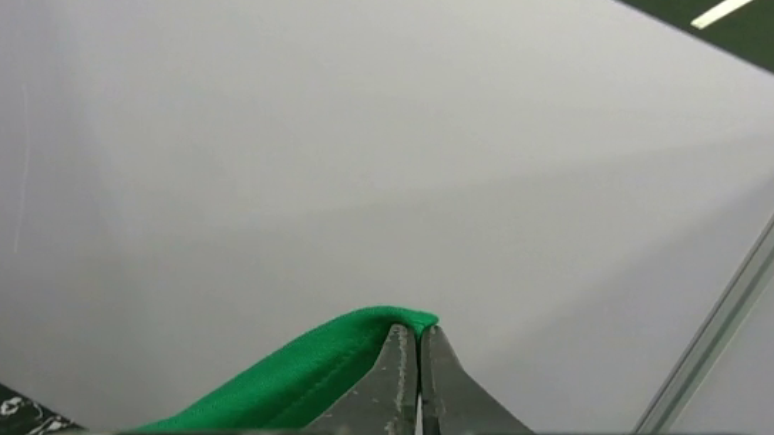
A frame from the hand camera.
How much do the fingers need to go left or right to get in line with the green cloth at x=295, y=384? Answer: Left 0.031 m
